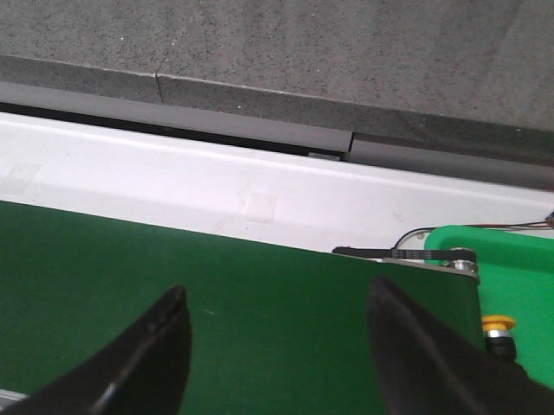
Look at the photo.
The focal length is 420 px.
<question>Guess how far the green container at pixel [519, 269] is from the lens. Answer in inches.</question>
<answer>About 16.3 inches.</answer>
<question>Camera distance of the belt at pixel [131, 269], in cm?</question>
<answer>About 33.4 centimetres.</answer>
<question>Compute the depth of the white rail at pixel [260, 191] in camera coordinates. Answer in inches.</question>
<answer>About 18.4 inches.</answer>
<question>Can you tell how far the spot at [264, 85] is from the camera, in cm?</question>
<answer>About 43.4 centimetres.</answer>
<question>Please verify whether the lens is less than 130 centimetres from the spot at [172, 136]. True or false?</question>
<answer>True.</answer>
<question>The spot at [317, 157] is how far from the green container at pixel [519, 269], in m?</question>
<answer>About 0.240 metres.</answer>
